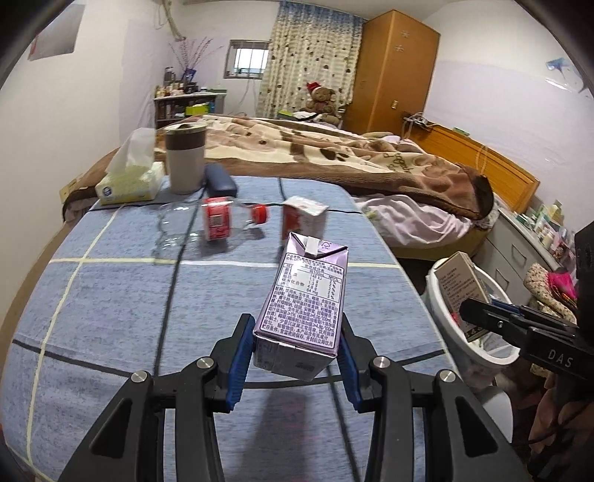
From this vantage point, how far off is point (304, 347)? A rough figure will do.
It's about 0.09 m away.

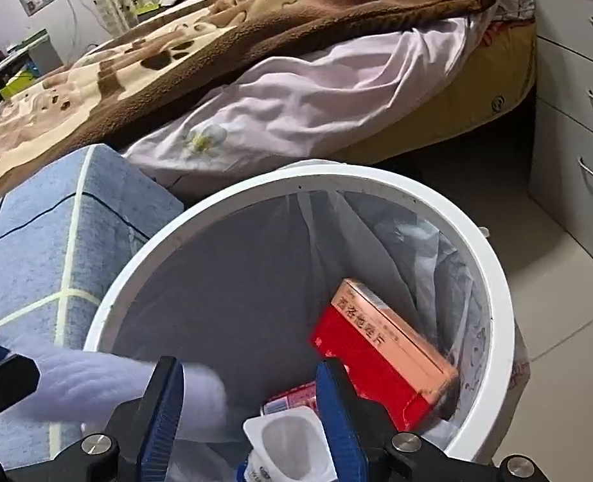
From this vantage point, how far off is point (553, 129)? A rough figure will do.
It's about 0.68 m away.

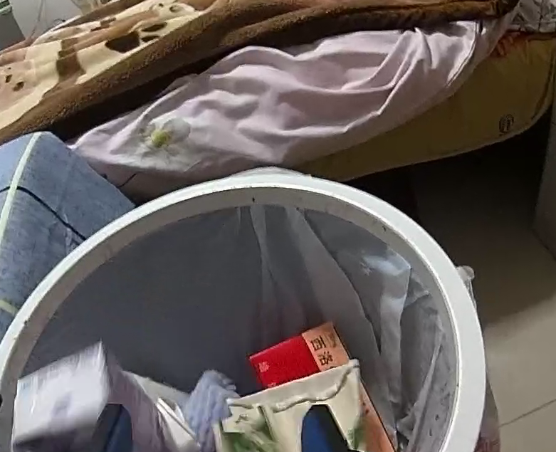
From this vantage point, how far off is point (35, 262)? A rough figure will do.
It's about 0.32 m away.

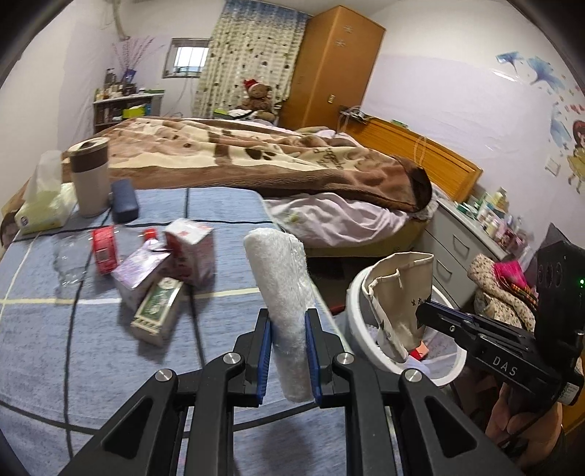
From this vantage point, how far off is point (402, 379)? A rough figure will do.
It's about 0.06 m away.

